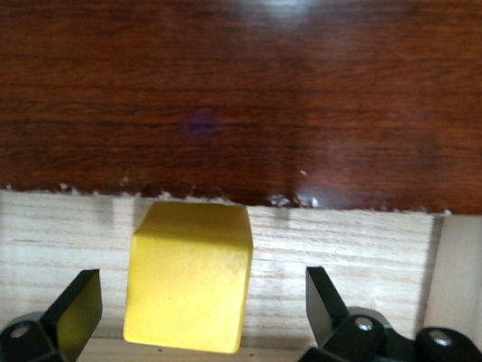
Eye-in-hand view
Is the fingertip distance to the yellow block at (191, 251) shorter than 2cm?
no
